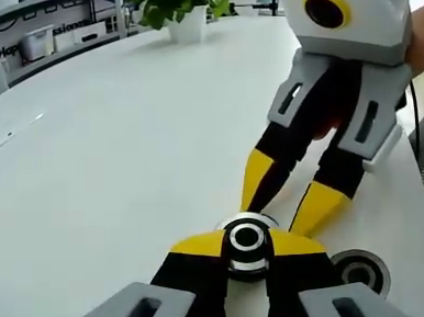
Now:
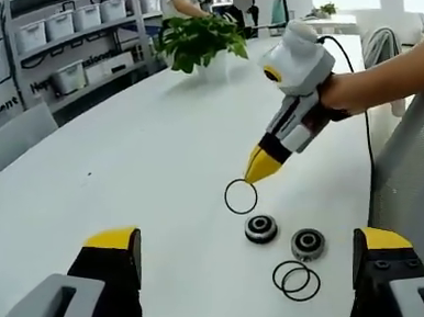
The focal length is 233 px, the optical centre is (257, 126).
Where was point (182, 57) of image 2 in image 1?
[153, 10]
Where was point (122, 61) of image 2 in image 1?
[94, 31]
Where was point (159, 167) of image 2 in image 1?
[89, 125]
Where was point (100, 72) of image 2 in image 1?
[70, 40]
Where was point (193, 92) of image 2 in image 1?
[159, 52]
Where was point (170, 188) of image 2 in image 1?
[92, 155]
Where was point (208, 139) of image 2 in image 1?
[164, 94]
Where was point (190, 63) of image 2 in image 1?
[161, 17]
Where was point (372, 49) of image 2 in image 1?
hidden
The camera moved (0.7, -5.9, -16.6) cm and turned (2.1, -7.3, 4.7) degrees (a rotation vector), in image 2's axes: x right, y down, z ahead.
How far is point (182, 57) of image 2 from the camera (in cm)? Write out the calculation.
Match in image 1: (153, 10)
Lens distortion: too large to triangulate
Estimated depth ≈ 86.8 cm
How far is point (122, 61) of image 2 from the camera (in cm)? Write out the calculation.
Match in image 1: (94, 31)
Lens distortion: too large to triangulate
Estimated depth ≈ 225.5 cm
